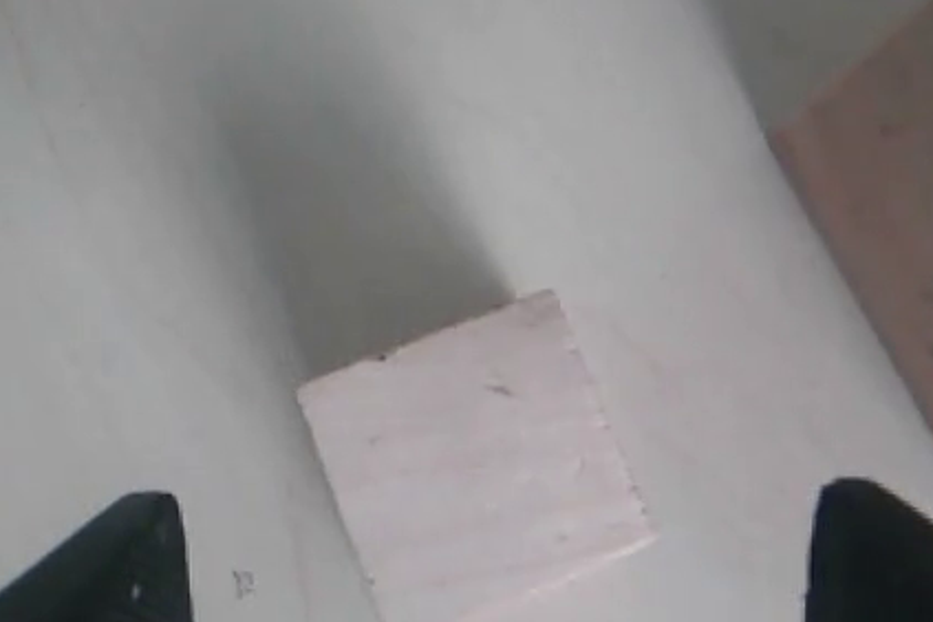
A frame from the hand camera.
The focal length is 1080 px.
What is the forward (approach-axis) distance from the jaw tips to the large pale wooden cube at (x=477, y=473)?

approx. 34mm

